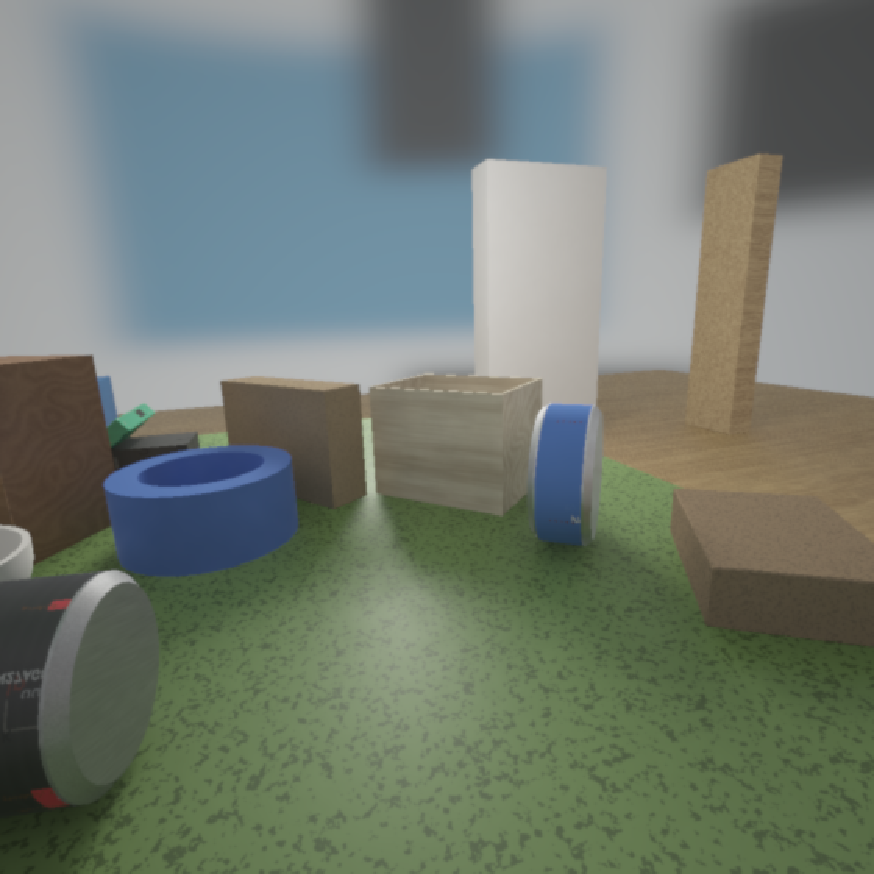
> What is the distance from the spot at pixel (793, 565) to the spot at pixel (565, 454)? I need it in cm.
11.1
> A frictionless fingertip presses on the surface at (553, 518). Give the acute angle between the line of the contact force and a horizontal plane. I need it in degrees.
20
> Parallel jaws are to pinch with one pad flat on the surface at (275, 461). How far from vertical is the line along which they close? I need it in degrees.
1
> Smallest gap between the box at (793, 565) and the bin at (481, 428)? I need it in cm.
10.7
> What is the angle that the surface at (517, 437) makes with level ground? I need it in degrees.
90
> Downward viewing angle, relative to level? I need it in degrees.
14
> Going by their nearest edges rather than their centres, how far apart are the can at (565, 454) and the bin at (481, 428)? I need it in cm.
2.7
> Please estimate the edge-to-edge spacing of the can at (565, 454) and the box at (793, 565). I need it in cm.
4.4
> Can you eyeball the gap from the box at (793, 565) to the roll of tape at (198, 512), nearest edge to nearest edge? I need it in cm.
23.8
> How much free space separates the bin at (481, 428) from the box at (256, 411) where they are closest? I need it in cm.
0.8
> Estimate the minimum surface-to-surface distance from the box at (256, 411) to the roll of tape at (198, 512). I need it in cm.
1.9
